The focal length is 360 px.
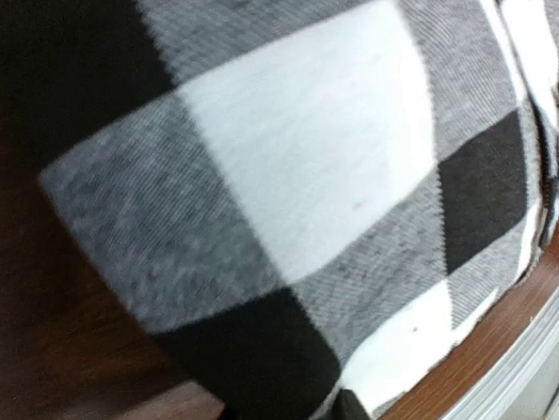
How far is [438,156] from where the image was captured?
0.07 metres

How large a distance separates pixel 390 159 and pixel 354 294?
2.7cm

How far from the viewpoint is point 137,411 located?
9.5 centimetres

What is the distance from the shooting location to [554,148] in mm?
93

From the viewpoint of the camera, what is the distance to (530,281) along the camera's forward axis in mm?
238

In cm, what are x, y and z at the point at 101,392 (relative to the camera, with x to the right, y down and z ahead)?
(-5.3, 5.3, 8.8)

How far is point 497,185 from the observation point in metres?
0.08

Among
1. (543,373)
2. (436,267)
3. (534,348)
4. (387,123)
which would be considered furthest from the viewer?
(543,373)

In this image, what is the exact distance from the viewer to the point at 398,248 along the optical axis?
0.07 meters

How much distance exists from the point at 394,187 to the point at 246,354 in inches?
1.63

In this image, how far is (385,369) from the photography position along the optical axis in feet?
0.29

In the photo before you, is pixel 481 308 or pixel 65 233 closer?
pixel 65 233

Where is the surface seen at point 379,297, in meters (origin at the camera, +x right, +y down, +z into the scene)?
(0.021, 0.019, 0.073)

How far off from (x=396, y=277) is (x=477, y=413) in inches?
11.36

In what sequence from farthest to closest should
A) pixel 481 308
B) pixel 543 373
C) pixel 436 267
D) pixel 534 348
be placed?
pixel 543 373 → pixel 534 348 → pixel 481 308 → pixel 436 267

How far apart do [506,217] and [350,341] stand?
5.8 cm

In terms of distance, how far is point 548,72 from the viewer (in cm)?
9.2

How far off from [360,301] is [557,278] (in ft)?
1.16

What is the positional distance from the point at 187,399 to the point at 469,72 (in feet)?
0.40

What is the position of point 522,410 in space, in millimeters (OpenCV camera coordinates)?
(349, 289, 380)

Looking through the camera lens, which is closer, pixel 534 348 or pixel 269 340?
pixel 269 340

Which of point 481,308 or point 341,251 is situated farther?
point 481,308

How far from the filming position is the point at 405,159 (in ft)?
0.21
